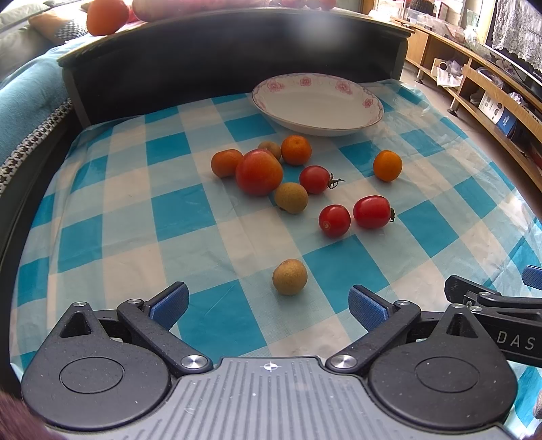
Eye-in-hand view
Would a 3 cm slot accommodate the large tomato widthwise? Answer in JSON.
Answer: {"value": false}
Length of the straight line joining the dark wooden headboard at (203, 58) and the blue-and-white checked cloth at (190, 210)? Give it in centimeters. Answer in JSON.
Answer: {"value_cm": 26.4}
the large tomato or the dark wooden headboard nearer to camera
Answer in JSON.
Answer: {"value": "large tomato"}
